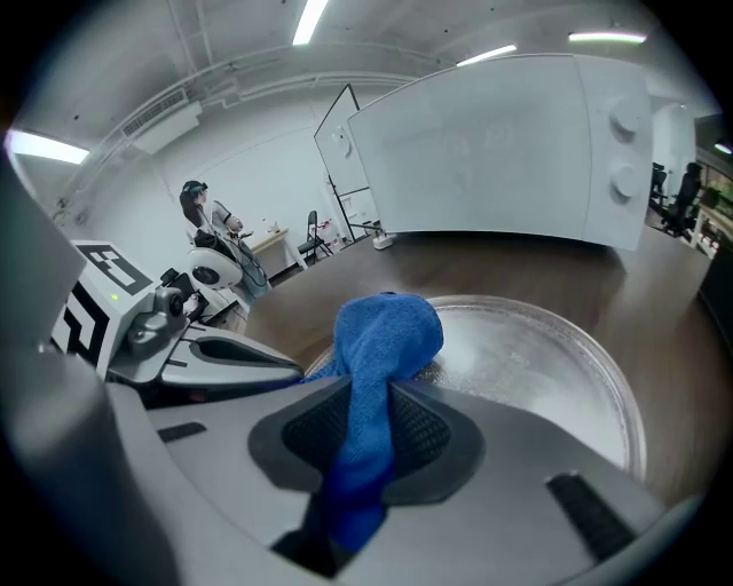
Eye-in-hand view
Which lies at a shorter distance from the camera: point column 504, row 219 or point column 292, row 200?
A: point column 292, row 200
B: point column 504, row 219
-> B: point column 504, row 219
Camera-to-point column 446, row 338 range?
A: 2.7 cm
B: 7.8 cm
C: 13.3 cm
D: 4.6 cm
-> C: 13.3 cm
Does point column 371, row 327 fall at a range of less than 5 cm from the camera?
A: No
B: Yes
-> A: No
What's the camera depth reading for point column 258, row 172?
A: 208.1 cm
B: 410.1 cm
C: 292.2 cm
D: 148.2 cm
-> A: 208.1 cm
Measure how far point column 504, row 219 and point column 464, row 400 are from each other.
A: 43.3 cm
B: 15.7 cm
C: 9.4 cm
D: 26.1 cm
-> D: 26.1 cm
distance camera point column 464, row 400
A: 12.1 cm
B: 6.6 cm
-> B: 6.6 cm
Along the viewing direction, how far away is point column 343, row 421?
A: 8.5 cm
B: 4.8 cm
-> A: 8.5 cm
